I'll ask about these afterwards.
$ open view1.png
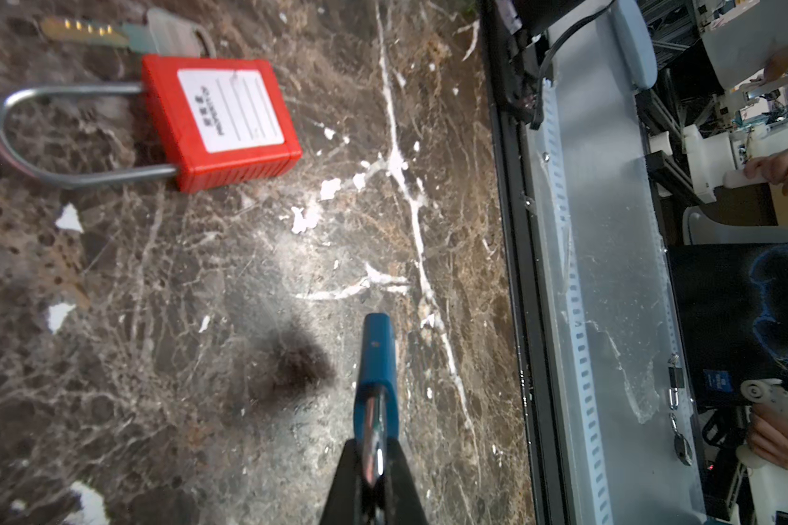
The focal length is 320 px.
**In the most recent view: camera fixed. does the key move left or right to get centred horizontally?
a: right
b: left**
a: right

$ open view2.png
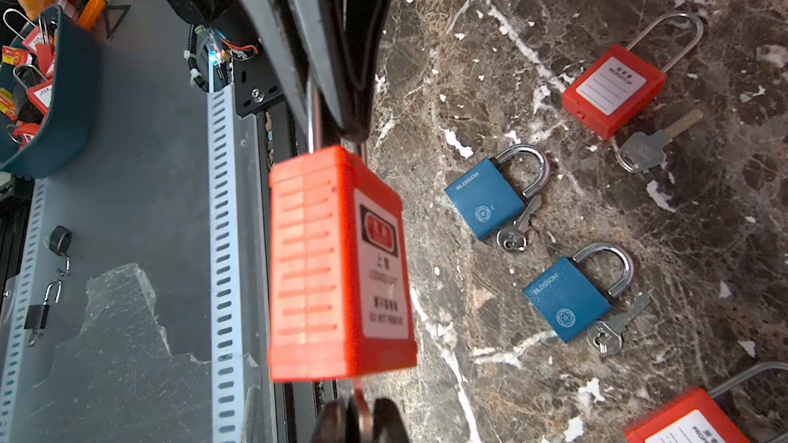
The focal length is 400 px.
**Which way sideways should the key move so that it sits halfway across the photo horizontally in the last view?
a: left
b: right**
a: left

